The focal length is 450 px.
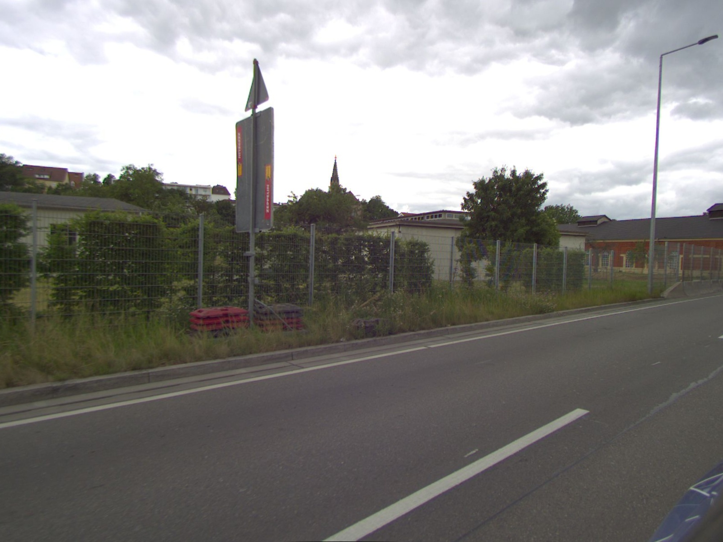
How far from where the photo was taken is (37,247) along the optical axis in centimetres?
632

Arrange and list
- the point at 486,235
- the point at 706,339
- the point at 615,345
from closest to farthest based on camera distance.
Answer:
the point at 615,345 → the point at 706,339 → the point at 486,235

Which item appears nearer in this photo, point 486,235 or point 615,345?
point 615,345

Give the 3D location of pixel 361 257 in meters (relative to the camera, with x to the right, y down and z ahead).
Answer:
(-0.01, -0.35, 12.06)

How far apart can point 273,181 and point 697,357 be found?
7.72m

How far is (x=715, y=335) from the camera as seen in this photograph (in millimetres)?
10284

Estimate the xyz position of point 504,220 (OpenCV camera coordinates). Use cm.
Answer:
(925, -315, 2946)

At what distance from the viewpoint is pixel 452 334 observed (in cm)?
947

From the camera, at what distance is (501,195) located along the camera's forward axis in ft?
96.7

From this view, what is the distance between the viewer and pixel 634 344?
883 centimetres

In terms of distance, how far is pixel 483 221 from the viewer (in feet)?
97.7

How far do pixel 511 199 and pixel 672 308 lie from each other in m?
13.5

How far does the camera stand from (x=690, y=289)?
1004 inches

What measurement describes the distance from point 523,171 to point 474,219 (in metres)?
4.29

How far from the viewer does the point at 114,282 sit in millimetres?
8106

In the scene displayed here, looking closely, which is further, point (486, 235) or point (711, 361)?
point (486, 235)

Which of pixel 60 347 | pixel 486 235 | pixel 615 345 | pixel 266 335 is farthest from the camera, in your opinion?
pixel 486 235

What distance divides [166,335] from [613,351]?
7.48m

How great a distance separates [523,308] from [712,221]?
65.4m

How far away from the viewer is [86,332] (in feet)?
19.7

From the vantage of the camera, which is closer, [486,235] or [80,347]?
[80,347]

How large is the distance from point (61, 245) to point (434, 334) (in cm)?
707

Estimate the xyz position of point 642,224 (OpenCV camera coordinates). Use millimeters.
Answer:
(43714, -7032, 71581)
